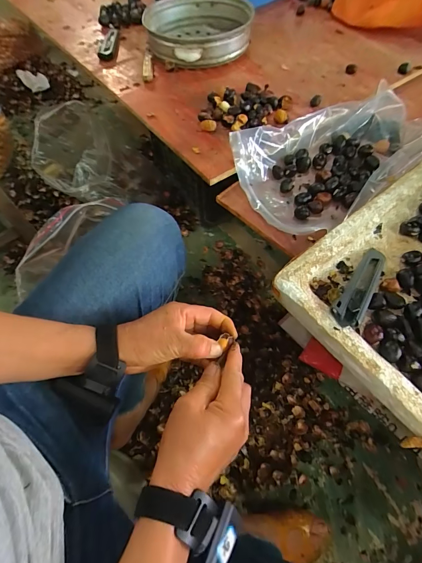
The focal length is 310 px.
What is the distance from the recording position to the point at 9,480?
24.4cm

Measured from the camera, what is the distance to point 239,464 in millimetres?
617

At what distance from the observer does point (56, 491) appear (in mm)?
259

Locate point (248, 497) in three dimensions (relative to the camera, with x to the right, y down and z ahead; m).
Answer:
(0.074, 0.426, 0.622)

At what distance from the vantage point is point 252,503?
2.031 feet

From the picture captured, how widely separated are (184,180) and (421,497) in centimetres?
93.6

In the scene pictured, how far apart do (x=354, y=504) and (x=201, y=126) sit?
2.529 feet

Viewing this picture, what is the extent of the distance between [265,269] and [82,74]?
1.339 m

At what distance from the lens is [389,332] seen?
36.1cm

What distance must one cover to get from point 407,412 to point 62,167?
1.124 m

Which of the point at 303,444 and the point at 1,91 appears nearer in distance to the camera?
the point at 303,444

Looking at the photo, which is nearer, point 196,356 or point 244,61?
point 196,356

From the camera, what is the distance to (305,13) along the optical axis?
825 millimetres

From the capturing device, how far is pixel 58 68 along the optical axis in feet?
5.008

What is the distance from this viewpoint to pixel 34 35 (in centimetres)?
147.4

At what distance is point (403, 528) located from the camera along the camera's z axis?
0.593m

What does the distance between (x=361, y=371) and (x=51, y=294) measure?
36.8cm

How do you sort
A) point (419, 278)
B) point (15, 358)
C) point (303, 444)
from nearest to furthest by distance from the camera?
point (15, 358) → point (419, 278) → point (303, 444)

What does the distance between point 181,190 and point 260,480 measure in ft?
2.605

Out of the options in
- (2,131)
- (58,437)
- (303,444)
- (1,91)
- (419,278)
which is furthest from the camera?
(1,91)

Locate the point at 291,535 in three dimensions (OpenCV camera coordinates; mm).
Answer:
(141, 444, 551)

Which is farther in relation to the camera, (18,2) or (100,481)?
(18,2)

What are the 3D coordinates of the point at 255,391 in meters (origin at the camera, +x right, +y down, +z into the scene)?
(0.096, 0.236, 0.674)
